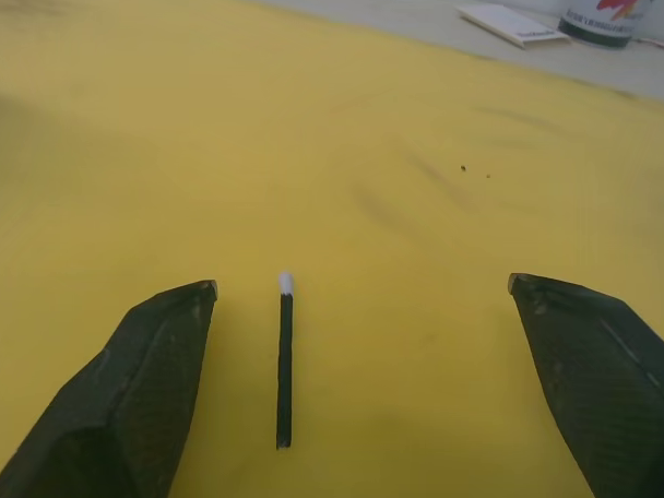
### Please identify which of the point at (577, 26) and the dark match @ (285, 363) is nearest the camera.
The dark match @ (285, 363).

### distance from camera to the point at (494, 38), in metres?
0.329 metres.

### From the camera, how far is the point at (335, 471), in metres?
0.084 metres.

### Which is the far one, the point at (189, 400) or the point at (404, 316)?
The point at (404, 316).

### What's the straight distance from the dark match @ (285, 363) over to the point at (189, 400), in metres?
0.024 metres.

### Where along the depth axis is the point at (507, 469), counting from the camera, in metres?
0.083 metres.

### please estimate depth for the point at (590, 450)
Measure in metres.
0.071 metres.

